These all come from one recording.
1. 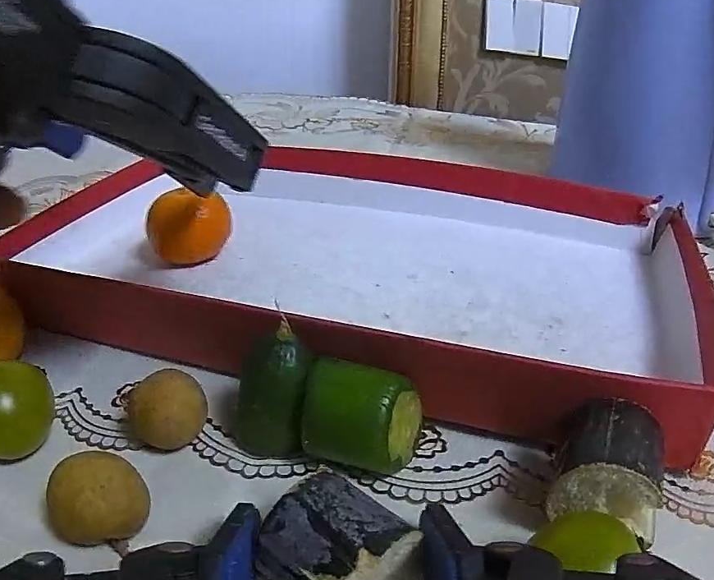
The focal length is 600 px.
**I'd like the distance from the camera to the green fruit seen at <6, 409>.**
172 mm.

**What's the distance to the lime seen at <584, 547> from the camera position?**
129 mm.

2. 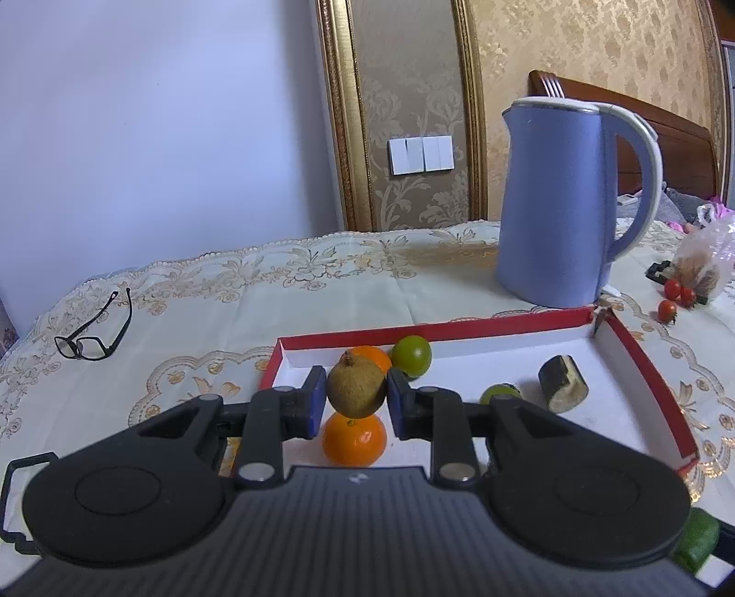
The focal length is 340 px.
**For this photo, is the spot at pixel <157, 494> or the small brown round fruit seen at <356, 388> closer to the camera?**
The spot at pixel <157, 494>.

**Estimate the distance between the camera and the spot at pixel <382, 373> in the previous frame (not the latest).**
186 mm.

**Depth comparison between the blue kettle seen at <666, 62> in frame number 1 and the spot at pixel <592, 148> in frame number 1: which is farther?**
The spot at pixel <592, 148> in frame number 1.

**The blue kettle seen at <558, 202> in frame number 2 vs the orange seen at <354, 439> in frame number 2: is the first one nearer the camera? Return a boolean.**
False

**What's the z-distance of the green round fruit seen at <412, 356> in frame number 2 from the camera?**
271 mm.

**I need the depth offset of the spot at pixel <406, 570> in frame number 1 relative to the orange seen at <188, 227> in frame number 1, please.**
-162 mm.

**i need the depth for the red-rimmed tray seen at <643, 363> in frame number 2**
209 mm.

